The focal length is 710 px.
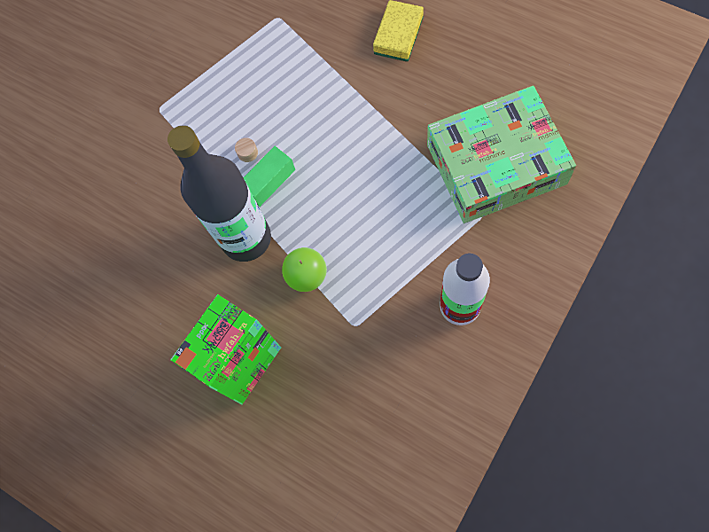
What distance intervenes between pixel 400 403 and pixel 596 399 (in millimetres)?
925

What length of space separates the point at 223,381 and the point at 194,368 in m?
0.044

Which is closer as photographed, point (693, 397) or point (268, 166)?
point (268, 166)

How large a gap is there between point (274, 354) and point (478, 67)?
0.538 metres

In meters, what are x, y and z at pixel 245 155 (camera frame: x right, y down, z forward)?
(-0.163, -0.165, 1.054)

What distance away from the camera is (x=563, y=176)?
3.226ft

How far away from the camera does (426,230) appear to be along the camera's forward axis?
1.015m

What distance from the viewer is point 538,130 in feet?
3.221

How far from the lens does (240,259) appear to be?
1013 mm

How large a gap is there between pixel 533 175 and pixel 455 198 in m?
0.110

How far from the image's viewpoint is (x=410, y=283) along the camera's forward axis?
99.3 cm

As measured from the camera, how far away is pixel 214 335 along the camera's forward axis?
825 millimetres

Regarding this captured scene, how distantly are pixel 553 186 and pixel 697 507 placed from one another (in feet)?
3.344

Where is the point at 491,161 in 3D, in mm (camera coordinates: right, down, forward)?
(189, -144, 973)

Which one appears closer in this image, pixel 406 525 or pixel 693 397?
pixel 406 525

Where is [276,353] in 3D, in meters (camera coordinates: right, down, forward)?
(-0.108, 0.120, 0.971)

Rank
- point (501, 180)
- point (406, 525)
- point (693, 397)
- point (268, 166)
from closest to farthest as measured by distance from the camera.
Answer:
point (406, 525), point (501, 180), point (268, 166), point (693, 397)

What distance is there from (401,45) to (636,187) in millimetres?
1027

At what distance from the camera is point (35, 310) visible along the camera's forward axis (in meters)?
1.026

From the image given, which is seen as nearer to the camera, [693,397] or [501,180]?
[501,180]

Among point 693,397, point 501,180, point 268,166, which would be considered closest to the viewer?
point 501,180

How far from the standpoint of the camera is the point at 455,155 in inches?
38.59

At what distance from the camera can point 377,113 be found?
3.547 ft
